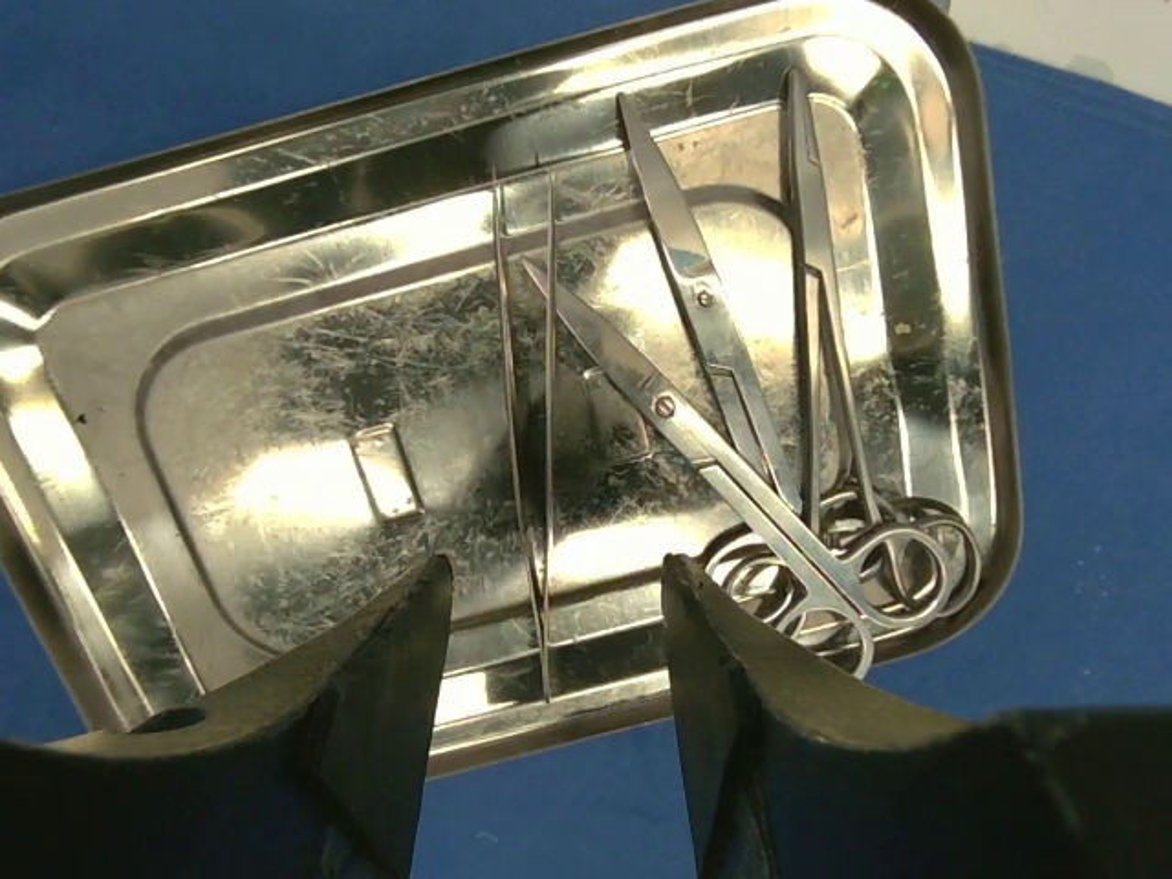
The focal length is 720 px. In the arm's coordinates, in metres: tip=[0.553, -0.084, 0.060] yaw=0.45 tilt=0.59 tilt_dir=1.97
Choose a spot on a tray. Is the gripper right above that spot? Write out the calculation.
Tray: pixel (275, 422)
Spot straight below the gripper: (559, 504)
Gap right in the picture ≈ -0.070 m
Gap up in the picture ≈ 0.023 m
Picture right, in the arm's axes = (cos(yaw), sin(yaw)) = (cos(0.45), sin(0.45)) = (0.900, 0.435)
Picture up, in the arm's axes = (-sin(yaw), cos(yaw)) = (-0.435, 0.900)
Move = gap right · picture right + gap up · picture up = -0.070 · (0.900, 0.435) + 0.023 · (-0.435, 0.900) = (-0.073, -0.010) m
Target = tip + move = (0.553, -0.084) + (-0.073, -0.010) = (0.480, -0.094) m
Distance to move = √((-0.073)² + (-0.010)²) = 0.074 m
Lined up (within 0.02 m)? 0.074 ≥ 0.02, so no
